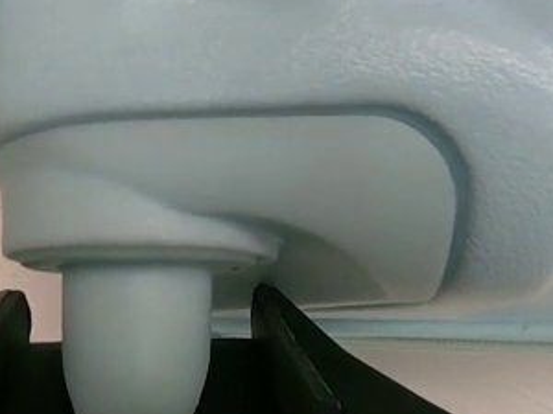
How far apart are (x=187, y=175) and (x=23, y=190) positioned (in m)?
0.024

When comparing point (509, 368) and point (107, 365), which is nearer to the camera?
point (107, 365)

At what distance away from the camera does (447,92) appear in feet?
0.352

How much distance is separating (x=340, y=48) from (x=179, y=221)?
1.31 inches

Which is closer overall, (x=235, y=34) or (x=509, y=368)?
(x=235, y=34)

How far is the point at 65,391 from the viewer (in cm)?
11.0

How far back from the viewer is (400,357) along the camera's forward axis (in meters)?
0.325

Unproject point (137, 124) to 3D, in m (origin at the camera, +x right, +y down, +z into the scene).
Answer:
(-0.020, -0.012, 0.102)

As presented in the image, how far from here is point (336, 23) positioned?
105 mm

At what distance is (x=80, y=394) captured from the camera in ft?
0.346

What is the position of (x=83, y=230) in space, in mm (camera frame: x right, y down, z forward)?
(-27, 3, 101)

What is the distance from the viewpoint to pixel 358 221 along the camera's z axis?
0.113 metres

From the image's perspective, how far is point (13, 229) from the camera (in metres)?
0.102

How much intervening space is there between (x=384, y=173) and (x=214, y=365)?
0.040 meters

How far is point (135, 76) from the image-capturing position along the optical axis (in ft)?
0.332

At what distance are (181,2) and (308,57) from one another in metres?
0.020

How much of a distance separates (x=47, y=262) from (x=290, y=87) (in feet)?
0.145

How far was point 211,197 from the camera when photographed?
0.349ft

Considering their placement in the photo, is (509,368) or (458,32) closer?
(458,32)

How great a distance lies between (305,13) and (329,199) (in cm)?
2.7

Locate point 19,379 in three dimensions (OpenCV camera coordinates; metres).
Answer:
(-0.041, 0.028, 0.113)
